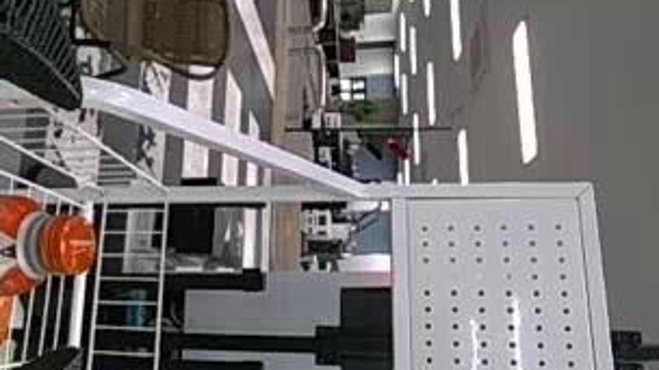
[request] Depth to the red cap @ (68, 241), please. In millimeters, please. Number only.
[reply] 287
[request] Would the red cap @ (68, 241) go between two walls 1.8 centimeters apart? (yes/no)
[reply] no
